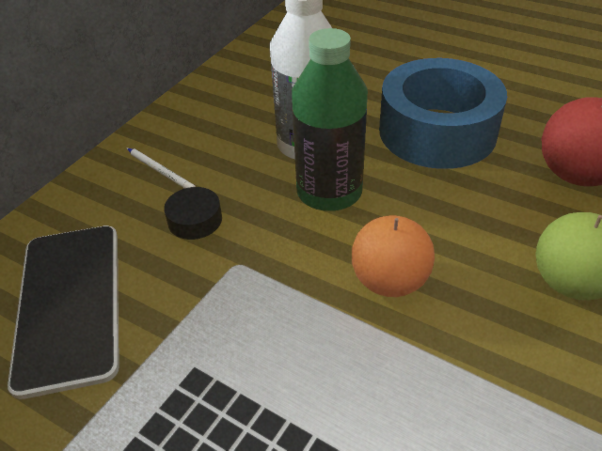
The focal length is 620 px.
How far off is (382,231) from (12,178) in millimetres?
401

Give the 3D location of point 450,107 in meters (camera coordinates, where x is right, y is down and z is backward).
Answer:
(0.151, -0.119, -0.625)

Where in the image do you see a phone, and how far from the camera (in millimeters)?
[67, 314], 450 millimeters

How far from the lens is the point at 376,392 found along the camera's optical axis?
0.393 m

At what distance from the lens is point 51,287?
46.9cm

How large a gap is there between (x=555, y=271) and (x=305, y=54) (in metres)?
0.256

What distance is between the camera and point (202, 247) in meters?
0.504

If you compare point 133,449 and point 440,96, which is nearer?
point 133,449

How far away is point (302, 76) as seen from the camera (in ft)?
1.533

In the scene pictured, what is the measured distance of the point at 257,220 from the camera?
0.525m

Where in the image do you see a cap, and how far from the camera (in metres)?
(193, 212), 0.508 metres

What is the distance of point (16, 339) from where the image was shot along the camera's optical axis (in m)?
0.436

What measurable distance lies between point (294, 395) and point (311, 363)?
2.6 cm

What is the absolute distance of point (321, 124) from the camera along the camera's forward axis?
0.467 meters

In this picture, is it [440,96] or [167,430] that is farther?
[440,96]

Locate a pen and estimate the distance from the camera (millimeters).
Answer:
(160, 168), 568 millimeters

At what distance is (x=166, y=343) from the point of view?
0.425 meters

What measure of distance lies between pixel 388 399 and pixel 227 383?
0.104m

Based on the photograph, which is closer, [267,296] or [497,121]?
[267,296]

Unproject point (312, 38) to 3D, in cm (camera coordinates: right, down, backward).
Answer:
(0.9, -13.6, -44.9)
